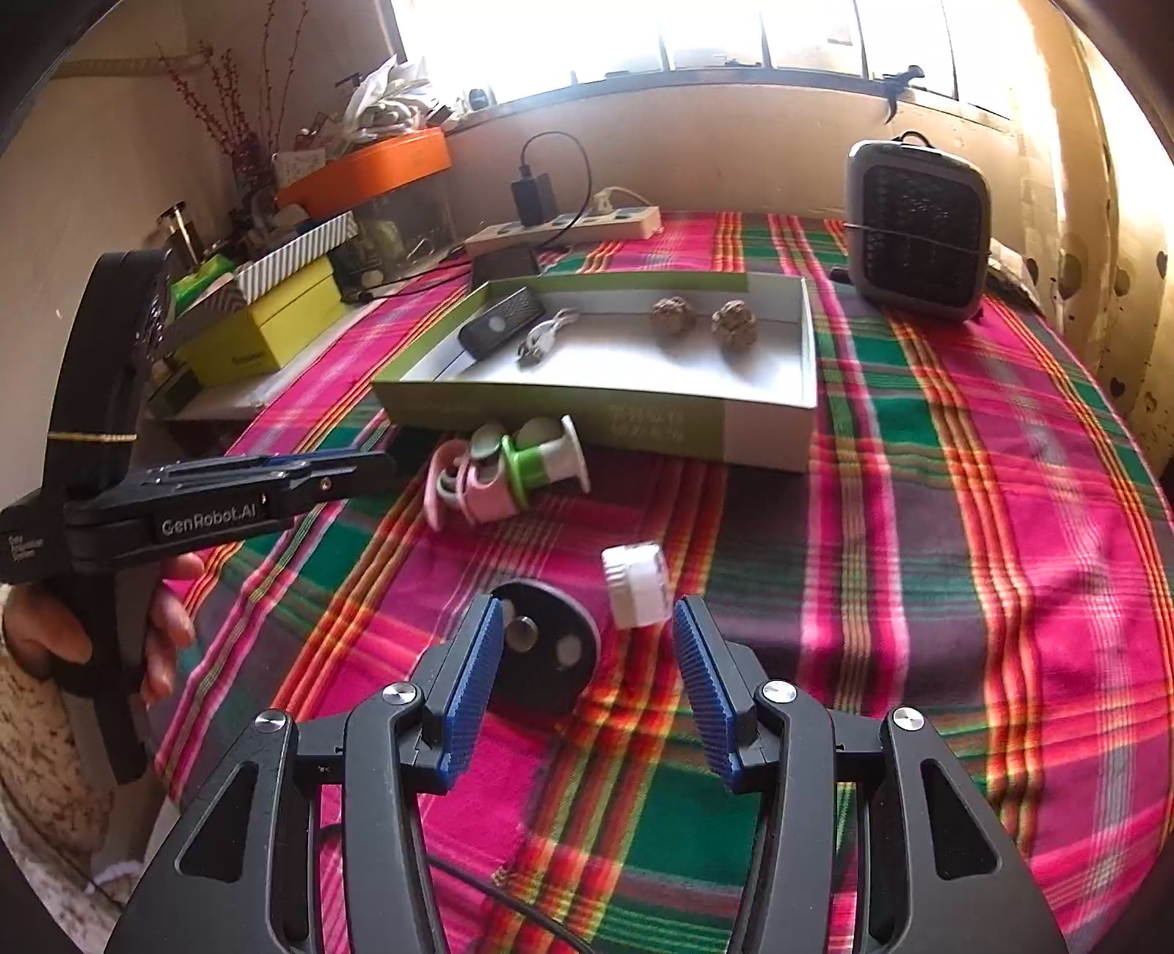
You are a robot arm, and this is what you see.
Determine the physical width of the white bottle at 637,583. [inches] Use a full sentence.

Measured across, the white bottle at 637,583 comes to 0.8 inches.

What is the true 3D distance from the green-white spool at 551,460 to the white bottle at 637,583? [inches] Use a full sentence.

From the green-white spool at 551,460 to the white bottle at 637,583 it is 2.8 inches.

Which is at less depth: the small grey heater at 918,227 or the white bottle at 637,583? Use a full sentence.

Measured from the camera, the closer of the small grey heater at 918,227 and the white bottle at 637,583 is the white bottle.

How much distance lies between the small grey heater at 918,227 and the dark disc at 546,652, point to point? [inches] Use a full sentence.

The distance of the small grey heater at 918,227 from the dark disc at 546,652 is about 13.8 inches.

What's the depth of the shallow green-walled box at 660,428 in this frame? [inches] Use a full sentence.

The range from the camera to the shallow green-walled box at 660,428 is 7.6 inches.

